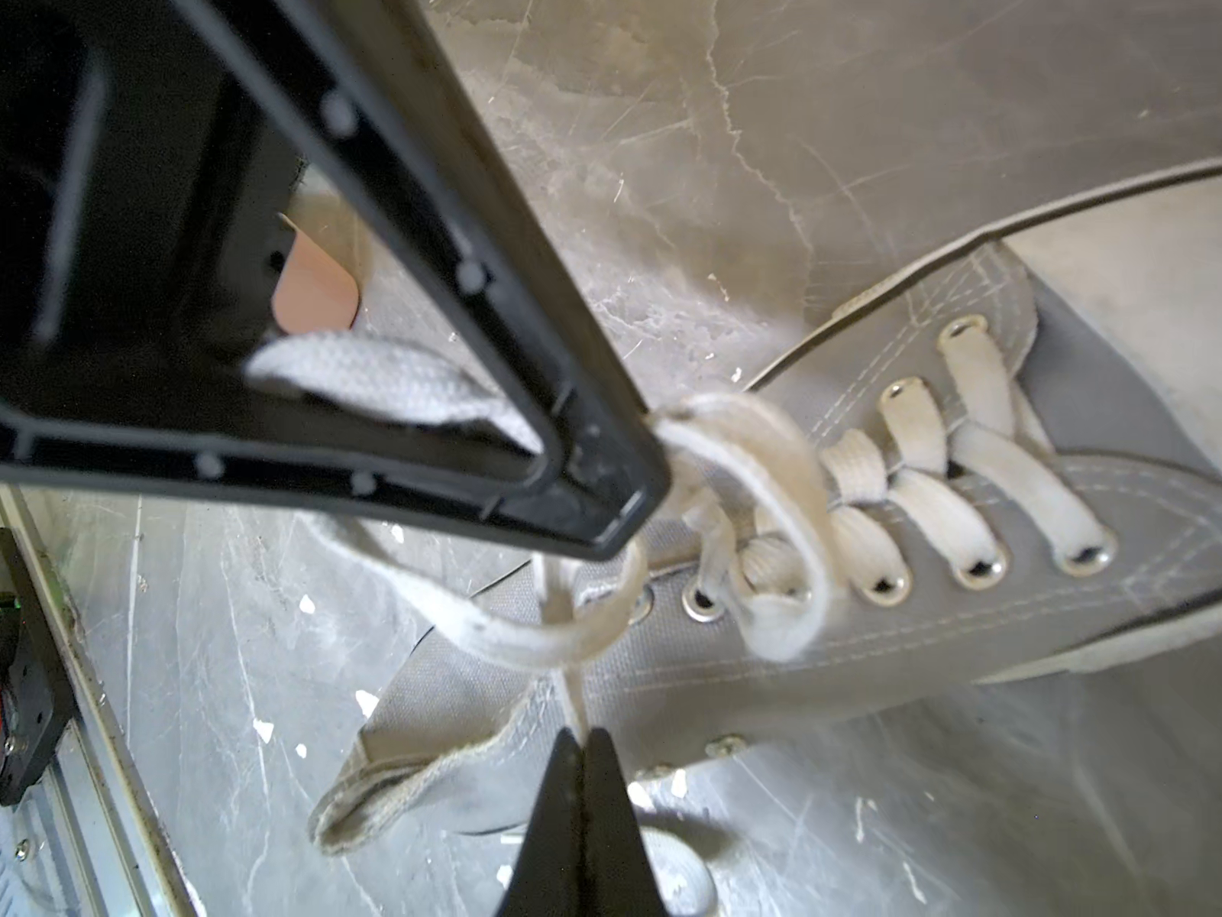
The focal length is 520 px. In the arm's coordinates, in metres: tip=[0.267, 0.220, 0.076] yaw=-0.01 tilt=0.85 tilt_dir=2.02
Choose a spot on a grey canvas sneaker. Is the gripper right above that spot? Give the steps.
Grey canvas sneaker: at (1039, 406)
Going straight down, the gripper lands at: (681, 702)
Error right in the picture ≈ 0.085 m
Error up in the picture ≈ 0.060 m
Picture right, in the arm's axes = (cos(yaw), sin(yaw)) = (cos(-0.01), sin(-0.01)) = (1.000, -0.010)
Picture up, in the arm's axes = (-sin(yaw), cos(yaw)) = (0.010, 1.000)
Move = error right × picture right + error up × picture up = 0.085 × (1.000, -0.010) + 0.060 × (0.010, 1.000) = (0.086, 0.059) m
Target = tip + move = (0.267, 0.220) + (0.086, 0.059) = (0.353, 0.279) m
Distance to move = √(0.086² + 0.059²) = 0.104 m
Lined up (within 0.02 m)? 0.104 ≥ 0.02, so no
